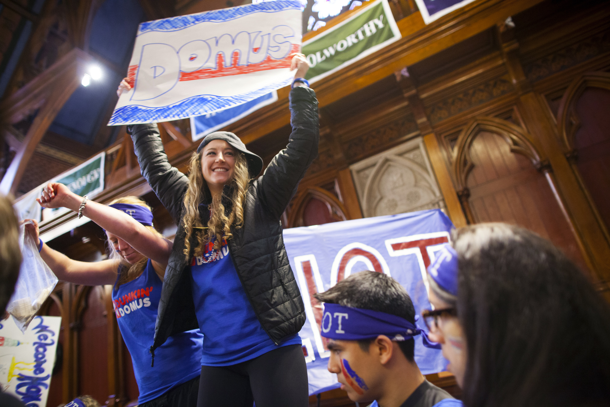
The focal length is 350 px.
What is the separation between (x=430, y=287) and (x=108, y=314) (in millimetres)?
5667

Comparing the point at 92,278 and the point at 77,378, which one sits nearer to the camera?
the point at 92,278

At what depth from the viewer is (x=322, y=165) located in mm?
4438

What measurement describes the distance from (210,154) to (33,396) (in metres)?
3.00

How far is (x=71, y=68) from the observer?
6.59m

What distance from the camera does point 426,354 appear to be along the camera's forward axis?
233 centimetres

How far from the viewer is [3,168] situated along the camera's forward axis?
7.01 meters

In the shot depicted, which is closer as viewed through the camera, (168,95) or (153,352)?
(153,352)

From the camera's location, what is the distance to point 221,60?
1.75m

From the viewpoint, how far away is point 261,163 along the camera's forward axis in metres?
1.58

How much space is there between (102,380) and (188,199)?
503 cm

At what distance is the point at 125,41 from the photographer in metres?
8.07

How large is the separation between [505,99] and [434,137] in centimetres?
78

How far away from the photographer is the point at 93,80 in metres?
7.84

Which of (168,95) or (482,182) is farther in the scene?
(482,182)

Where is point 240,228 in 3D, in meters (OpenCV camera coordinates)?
(-0.24, 0.09, 1.28)

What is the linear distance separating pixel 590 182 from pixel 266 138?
335cm

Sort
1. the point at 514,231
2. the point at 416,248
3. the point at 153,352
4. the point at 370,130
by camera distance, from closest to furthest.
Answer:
1. the point at 514,231
2. the point at 153,352
3. the point at 416,248
4. the point at 370,130

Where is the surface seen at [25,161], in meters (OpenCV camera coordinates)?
(-4.90, -0.74, 6.18)

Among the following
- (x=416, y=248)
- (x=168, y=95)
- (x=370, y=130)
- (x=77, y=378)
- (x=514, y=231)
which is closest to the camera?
(x=514, y=231)

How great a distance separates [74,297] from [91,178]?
1.90m

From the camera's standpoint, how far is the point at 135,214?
5.23 ft

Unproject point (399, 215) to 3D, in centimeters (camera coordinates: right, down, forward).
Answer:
(75, 10, 280)
